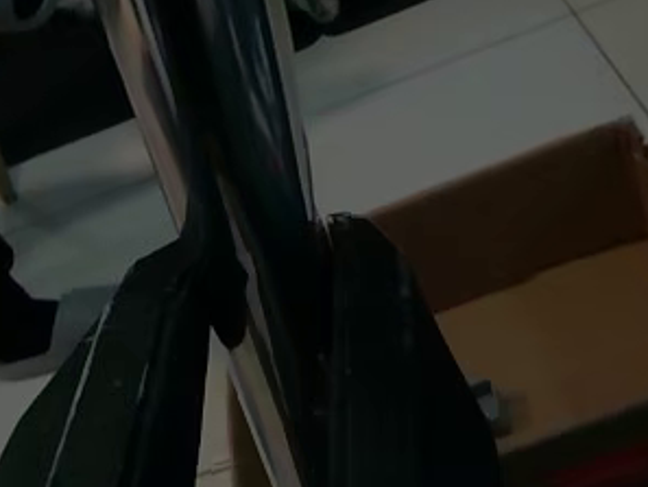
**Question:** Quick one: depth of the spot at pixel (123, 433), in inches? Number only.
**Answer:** 2.9

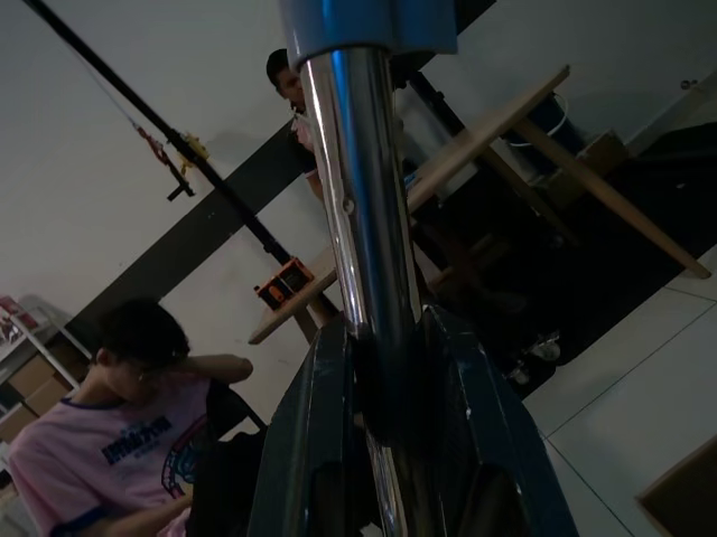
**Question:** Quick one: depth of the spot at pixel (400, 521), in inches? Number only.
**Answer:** 3.9

